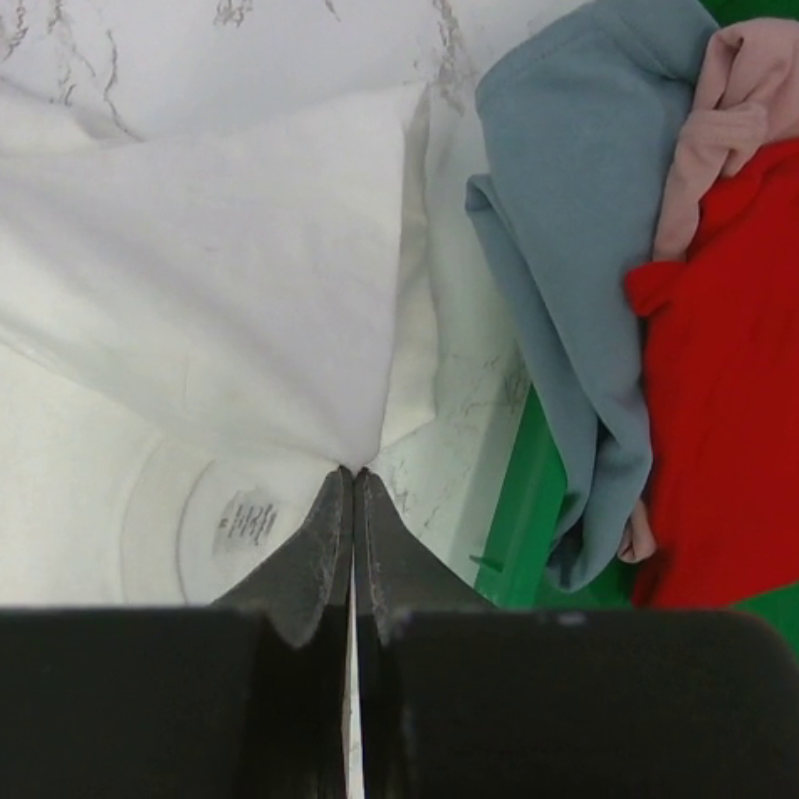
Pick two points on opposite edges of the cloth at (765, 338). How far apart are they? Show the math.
Real size ≈ 20.6 cm
Opposite edges: (765, 148), (765, 590)
Apparent size = 590 − 148 = 442 px
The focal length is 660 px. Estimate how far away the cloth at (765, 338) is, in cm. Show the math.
Depth = focal length × real size / apparent size = 660 × 20.6 / 442 = 30.8 cm
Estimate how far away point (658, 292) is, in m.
0.234
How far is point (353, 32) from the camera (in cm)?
30.4
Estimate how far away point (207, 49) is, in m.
0.288
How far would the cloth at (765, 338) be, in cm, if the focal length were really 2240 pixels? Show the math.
Depth = focal length × real size / apparent size = 2240 × 20.6 / 442 = 104.4 cm
